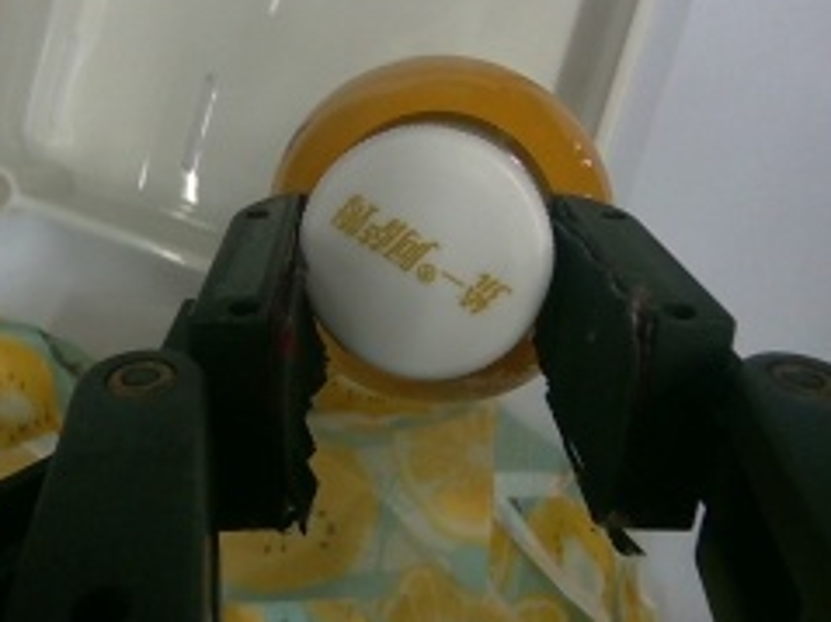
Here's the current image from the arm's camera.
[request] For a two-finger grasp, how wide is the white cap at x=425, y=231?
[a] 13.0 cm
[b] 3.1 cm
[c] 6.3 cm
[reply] b
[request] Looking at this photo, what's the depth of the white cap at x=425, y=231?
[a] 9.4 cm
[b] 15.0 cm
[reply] a
